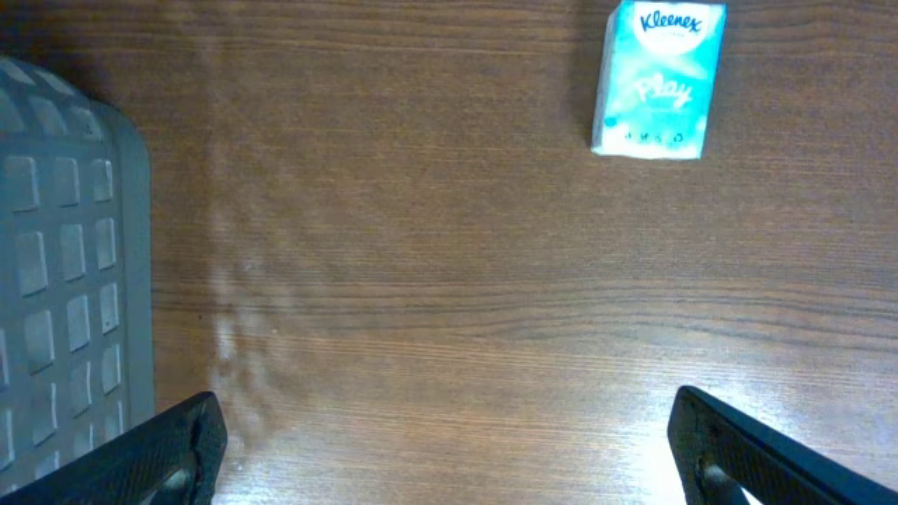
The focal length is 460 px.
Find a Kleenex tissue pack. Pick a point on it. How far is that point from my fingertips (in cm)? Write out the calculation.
Where the fingertips would meet: at (446, 414), depth ≈ 9.5 cm
Kleenex tissue pack: at (665, 34), depth ≈ 22.6 cm
Ahead = object depth − fingertip depth = 22.6 − 9.5 = 13.1 cm
Right of the fingertips ≈ 10.8 cm
Down from the fingertips ≈ -14.3 cm
Total distance = √(ahead² + right² + down²) = √(13.1² + 10.8² + (-14.3)²) = 22.2 cm
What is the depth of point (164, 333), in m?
0.310
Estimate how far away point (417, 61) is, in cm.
26.5
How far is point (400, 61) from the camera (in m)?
0.266
